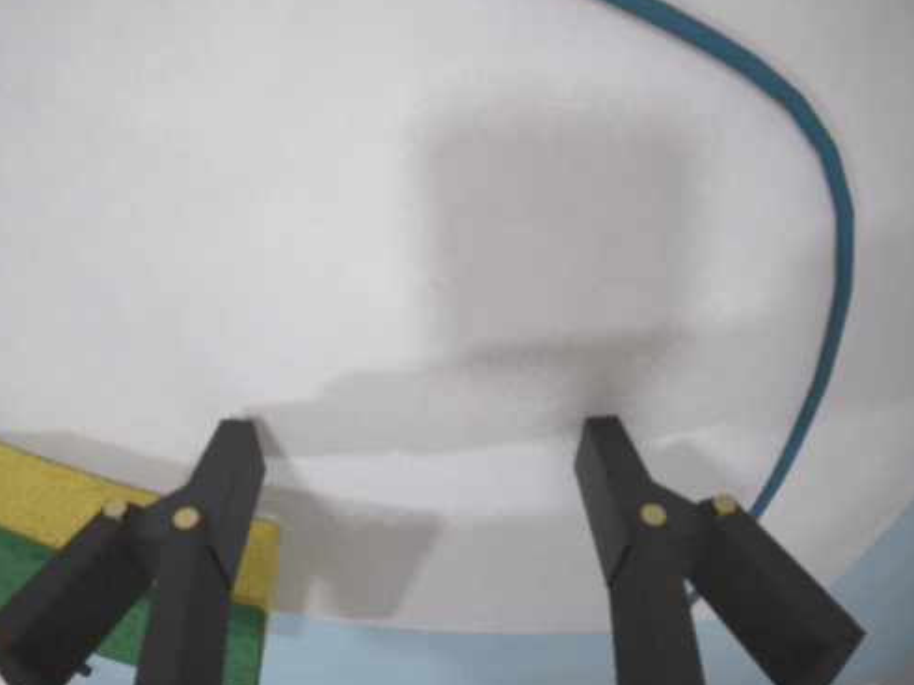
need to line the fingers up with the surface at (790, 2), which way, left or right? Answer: For the surface at (790, 2), it's right.
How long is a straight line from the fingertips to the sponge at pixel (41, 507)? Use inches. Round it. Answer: approx 4 in
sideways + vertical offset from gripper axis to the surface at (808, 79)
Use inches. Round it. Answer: You'd go 3 in to the right and 3 in up.
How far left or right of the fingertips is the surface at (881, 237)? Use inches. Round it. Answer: For the surface at (881, 237): 4 in to the right.
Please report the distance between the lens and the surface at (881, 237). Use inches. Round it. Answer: 4 in.
